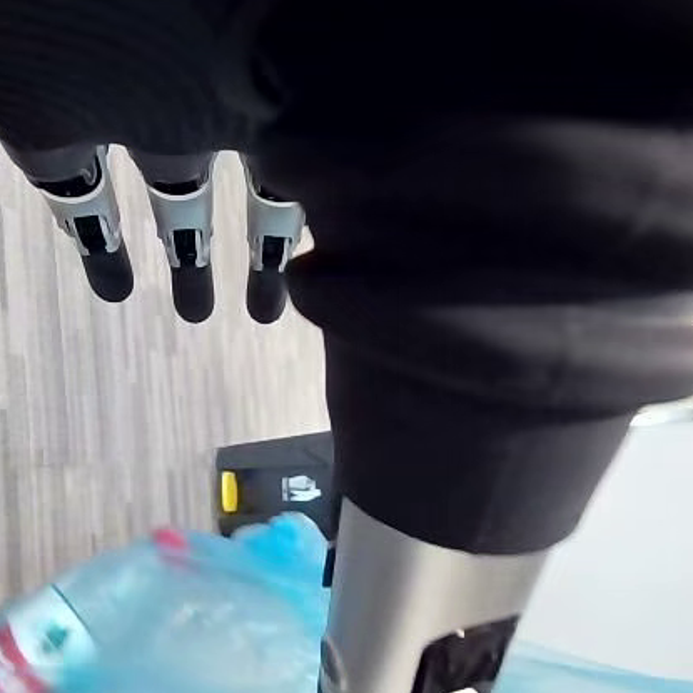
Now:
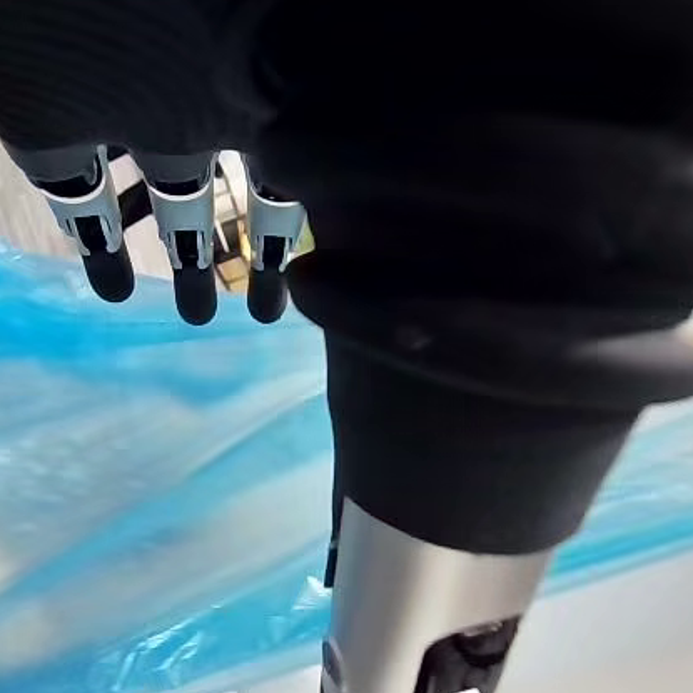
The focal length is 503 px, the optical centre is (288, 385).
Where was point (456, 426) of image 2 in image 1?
on the gripper
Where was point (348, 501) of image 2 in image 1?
on the gripper
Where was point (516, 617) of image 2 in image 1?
on the gripper
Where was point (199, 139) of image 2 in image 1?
on the gripper
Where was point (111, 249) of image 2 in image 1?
on the gripper
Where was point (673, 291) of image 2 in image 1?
on the gripper
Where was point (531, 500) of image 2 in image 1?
on the gripper
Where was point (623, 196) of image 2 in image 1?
on the gripper
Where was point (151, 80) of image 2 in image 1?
on the gripper
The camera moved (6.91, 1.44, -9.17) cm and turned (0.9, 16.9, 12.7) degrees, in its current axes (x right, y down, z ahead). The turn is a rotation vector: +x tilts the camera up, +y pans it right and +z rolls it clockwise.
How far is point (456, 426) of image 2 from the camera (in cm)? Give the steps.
Same point in image 1: it moves with the camera, so can't triangulate
Estimated depth: about 5.8 cm
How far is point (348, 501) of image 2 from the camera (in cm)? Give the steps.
Same point in image 1: it moves with the camera, so can't triangulate
Estimated depth: about 8.1 cm
